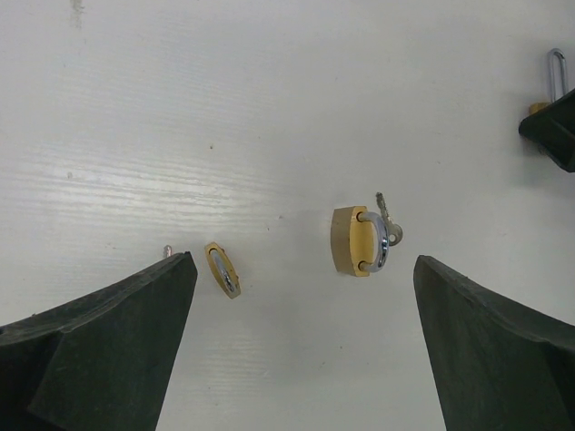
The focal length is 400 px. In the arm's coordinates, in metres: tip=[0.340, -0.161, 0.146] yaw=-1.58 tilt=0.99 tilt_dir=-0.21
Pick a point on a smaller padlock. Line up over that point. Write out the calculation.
Smaller padlock: pixel (352, 241)
Going straight down, the gripper lands at: (257, 253)
Error right in the picture ≈ 0.059 m
Error up in the picture ≈ 0.009 m
Picture right, in the arm's axes = (cos(yaw), sin(yaw)) = (cos(-1.58), sin(-1.58)) = (-0.009, -1.000)
Picture up, in the arm's axes = (-sin(yaw), cos(yaw)) = (1.000, -0.009)
Move = error right × picture right + error up × picture up = 0.059 × (-0.009, -1.000) + 0.009 × (1.000, -0.009) = (0.008, -0.059) m
Target = tip + move = (0.340, -0.161) + (0.008, -0.059) = (0.348, -0.220) m
Length of the move = √(0.008² + (-0.059)²) = 0.060 m
Lined up to begin with (within 0.02 m)? 0.060 ≥ 0.02, so no
